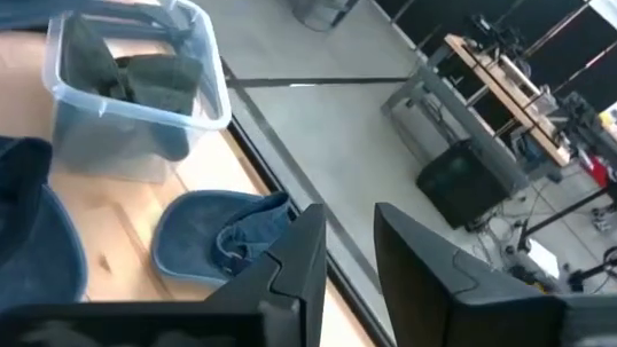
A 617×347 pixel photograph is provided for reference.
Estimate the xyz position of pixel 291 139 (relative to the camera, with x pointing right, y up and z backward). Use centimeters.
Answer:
(-9.6, 20.5, -221.3)

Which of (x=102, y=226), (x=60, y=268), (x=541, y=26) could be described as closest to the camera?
(x=60, y=268)

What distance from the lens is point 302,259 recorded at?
0.233 feet

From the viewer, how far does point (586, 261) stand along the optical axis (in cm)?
338.2

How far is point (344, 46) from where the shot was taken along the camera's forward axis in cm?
357.8

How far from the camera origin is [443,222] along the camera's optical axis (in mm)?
2644

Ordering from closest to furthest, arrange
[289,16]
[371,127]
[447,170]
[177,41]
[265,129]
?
[177,41]
[265,129]
[447,170]
[371,127]
[289,16]

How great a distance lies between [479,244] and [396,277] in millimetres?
3010

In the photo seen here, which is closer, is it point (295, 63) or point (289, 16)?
point (295, 63)

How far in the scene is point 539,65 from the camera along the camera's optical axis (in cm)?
384.5

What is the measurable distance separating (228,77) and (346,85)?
119.3cm

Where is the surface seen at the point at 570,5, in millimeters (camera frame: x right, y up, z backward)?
(2589, 1661, -3487)

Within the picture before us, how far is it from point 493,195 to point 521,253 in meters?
0.749

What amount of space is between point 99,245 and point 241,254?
0.164 meters

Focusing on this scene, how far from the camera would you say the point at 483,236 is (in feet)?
9.435

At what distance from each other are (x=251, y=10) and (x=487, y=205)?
227.3cm

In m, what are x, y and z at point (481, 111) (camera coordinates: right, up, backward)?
(1.455, 0.521, -3.063)

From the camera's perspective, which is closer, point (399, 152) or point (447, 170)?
point (447, 170)

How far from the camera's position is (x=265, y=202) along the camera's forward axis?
53.9 cm

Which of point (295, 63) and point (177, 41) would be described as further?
point (295, 63)

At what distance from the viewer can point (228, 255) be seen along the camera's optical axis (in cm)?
48.0

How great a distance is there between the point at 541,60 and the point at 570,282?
2.298m

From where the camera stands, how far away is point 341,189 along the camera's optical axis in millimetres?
2206
